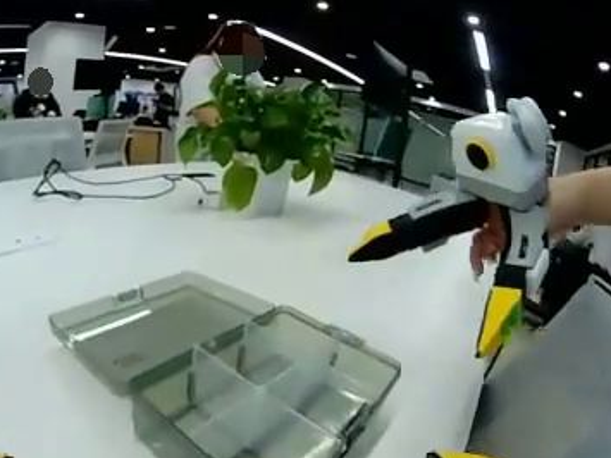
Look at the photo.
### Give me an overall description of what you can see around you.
You are looking over a white table in a large, office-like room with a dark ceiling and bright lights. On the table are a clear greyish plastic container with compartments, a leafy green plant in a white pot and a black cable. A hand-held gripper with black and yellow fingers reaches in from the right, and a few people are in the background.

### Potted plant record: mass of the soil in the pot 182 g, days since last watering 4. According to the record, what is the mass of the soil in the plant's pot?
182 g

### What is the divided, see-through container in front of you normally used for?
Sorting and storing small items

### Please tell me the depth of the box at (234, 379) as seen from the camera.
0.196 metres

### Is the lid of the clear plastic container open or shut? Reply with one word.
Open

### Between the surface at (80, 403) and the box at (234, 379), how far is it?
0.114 metres

